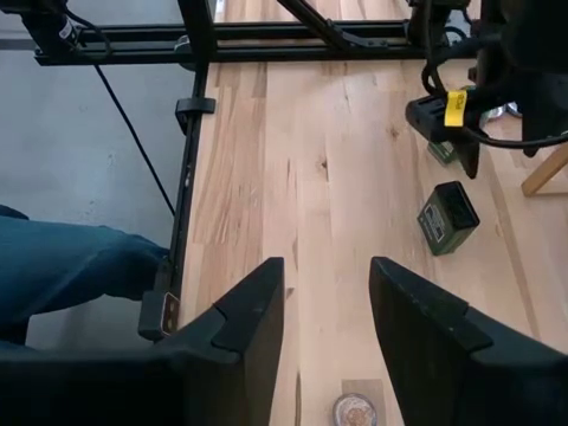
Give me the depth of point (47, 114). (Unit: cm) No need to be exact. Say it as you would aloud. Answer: One hundred fifty-six centimetres
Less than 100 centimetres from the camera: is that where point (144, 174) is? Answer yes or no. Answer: No
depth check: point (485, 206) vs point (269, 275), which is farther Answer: Point (485, 206)
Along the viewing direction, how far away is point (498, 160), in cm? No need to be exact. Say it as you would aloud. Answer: Fifty-four centimetres
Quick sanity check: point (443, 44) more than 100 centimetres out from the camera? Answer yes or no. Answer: No
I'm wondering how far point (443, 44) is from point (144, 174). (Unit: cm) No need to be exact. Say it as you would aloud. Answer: One hundred eleven centimetres
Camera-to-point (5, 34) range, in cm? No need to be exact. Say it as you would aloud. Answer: One hundred seventy-eight centimetres
